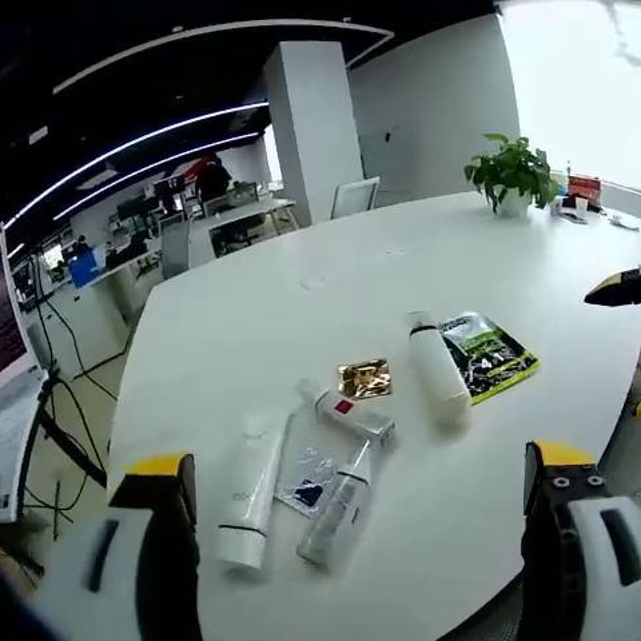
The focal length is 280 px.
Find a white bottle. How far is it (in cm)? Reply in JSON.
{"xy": [448, 394], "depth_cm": 25.3}
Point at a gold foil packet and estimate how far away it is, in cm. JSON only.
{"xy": [367, 379], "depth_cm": 34.1}
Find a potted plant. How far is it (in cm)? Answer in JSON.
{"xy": [513, 176], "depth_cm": 80.5}
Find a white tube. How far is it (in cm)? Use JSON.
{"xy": [242, 530], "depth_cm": 16.5}
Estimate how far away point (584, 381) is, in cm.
26.2
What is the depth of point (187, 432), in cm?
29.3
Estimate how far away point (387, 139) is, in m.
3.04
